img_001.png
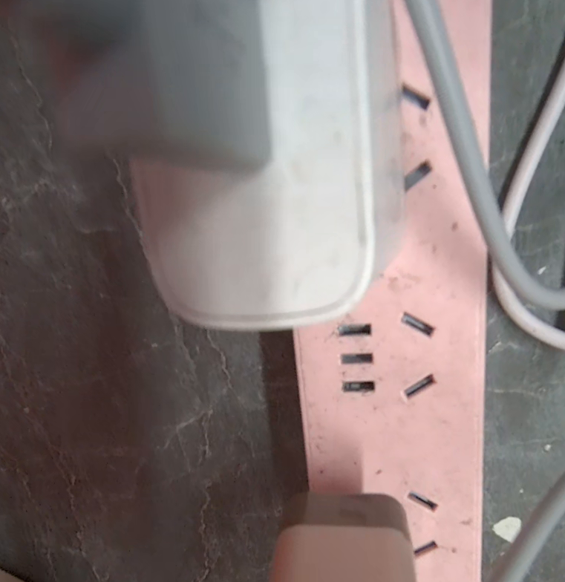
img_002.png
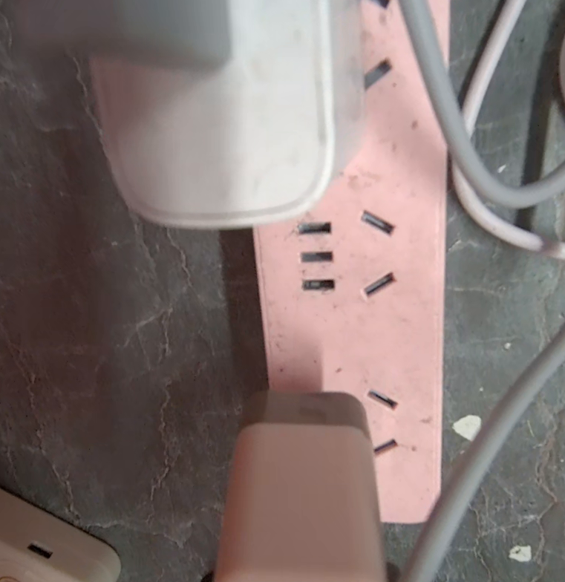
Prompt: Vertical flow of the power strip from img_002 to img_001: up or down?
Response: down

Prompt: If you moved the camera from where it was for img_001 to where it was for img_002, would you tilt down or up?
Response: down

